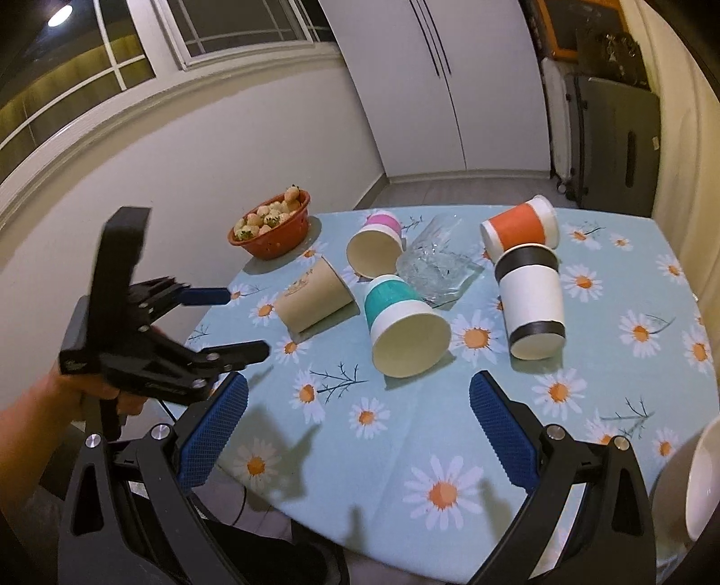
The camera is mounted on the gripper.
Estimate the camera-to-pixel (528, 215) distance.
Roughly 27.1 centimetres from the viewpoint.
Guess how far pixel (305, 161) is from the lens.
Around 105.5 centimetres.
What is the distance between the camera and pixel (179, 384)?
Somewhere near 13.1 centimetres.
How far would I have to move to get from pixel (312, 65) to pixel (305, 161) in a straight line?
That's roughly 55.3 centimetres.
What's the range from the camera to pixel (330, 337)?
It's roughly 33.2 centimetres from the lens.
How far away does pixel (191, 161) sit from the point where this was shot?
I'd say 62.6 centimetres.
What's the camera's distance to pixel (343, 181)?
The camera is 130.3 centimetres from pixel (343, 181).
